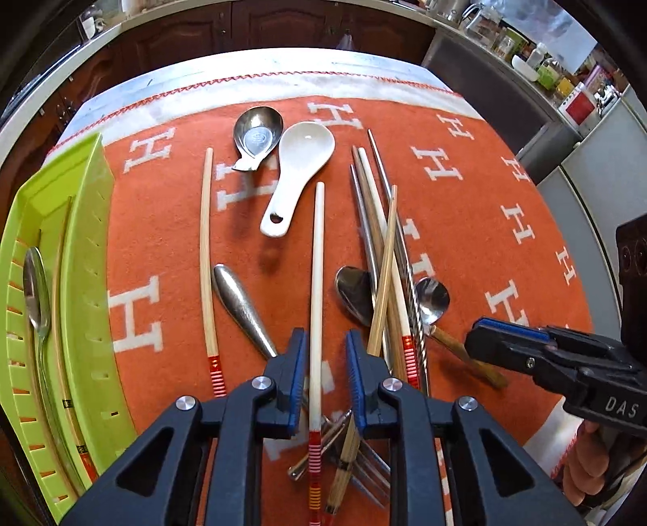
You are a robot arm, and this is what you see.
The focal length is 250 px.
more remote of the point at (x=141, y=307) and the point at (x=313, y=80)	point at (x=313, y=80)
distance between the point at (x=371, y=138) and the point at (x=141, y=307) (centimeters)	22.0
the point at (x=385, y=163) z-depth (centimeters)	18.7
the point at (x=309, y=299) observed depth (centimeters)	13.7
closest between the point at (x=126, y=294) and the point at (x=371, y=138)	point at (x=126, y=294)
